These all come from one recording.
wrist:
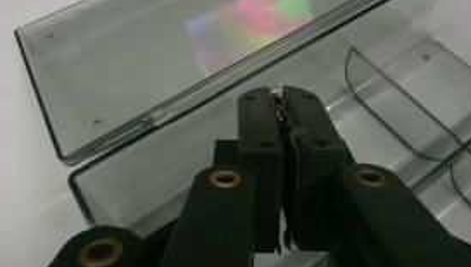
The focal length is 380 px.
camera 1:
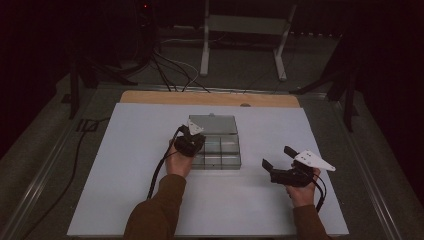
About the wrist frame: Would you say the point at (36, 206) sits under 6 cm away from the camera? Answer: No.
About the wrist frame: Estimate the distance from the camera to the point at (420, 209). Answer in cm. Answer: 6.2 cm.
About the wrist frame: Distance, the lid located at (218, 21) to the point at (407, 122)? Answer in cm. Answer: 11.1 cm.
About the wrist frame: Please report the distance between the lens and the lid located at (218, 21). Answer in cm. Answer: 20.4 cm.
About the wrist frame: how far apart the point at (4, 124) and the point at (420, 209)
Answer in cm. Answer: 17.9 cm.
